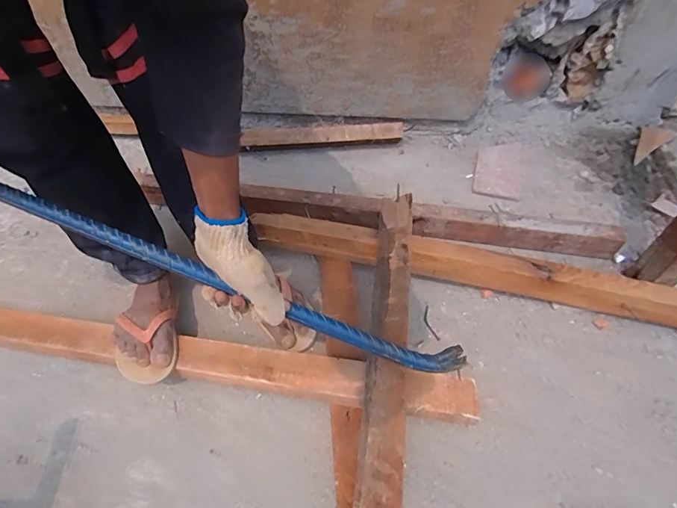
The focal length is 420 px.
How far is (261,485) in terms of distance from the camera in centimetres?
57.7

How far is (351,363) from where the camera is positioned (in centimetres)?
62.1

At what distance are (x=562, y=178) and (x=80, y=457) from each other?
1.065m

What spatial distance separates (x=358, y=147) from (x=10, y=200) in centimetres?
73.3

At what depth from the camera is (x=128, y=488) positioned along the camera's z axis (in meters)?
0.568

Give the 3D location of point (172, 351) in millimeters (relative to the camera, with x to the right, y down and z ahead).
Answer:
(-252, 148, 619)

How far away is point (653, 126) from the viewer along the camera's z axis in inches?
38.65

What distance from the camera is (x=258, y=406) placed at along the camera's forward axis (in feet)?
2.114

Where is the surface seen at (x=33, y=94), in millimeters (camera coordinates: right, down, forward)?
(-320, -167, 416)

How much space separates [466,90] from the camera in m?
0.942

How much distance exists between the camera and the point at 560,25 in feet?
2.729

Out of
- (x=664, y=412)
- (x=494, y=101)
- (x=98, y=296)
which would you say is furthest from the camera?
(x=494, y=101)

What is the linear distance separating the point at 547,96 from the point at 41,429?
1.171 meters

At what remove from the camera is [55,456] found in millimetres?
587

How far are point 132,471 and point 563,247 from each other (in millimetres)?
824

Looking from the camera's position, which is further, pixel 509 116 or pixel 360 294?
pixel 509 116

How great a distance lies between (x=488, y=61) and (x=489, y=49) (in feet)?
0.083

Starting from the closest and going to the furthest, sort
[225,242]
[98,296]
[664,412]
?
[225,242]
[664,412]
[98,296]

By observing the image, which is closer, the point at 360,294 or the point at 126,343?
the point at 126,343

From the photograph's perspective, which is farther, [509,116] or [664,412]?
[509,116]

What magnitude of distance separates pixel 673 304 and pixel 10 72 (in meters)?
0.933

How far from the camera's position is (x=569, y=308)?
76.6cm

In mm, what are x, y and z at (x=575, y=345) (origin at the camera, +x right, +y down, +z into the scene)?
(385, 150, 730)
